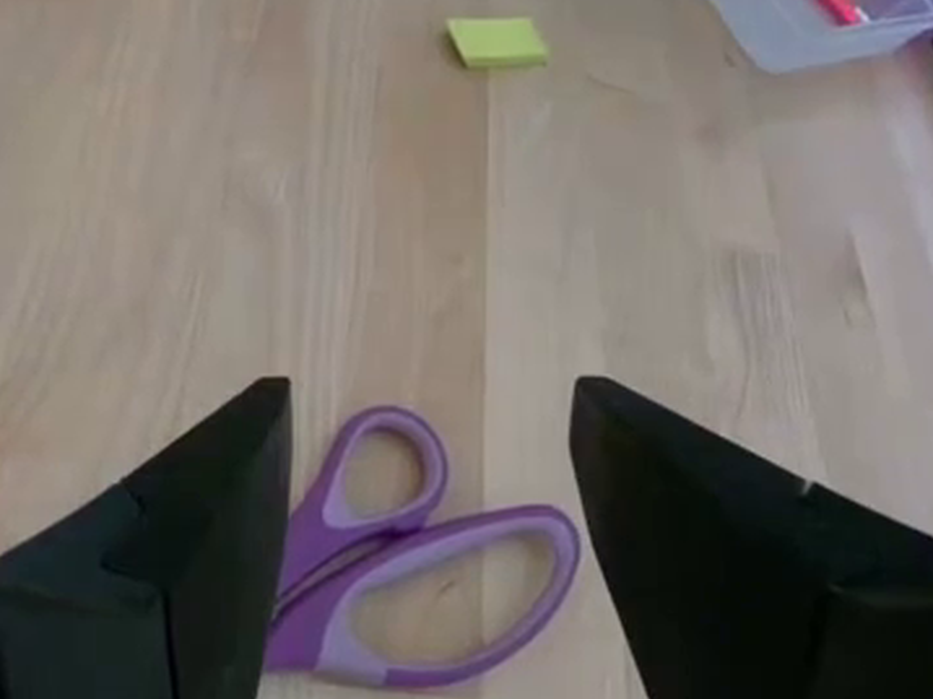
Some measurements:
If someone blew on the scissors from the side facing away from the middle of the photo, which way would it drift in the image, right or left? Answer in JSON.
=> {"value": "right"}
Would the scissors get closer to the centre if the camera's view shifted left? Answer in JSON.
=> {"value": "yes"}
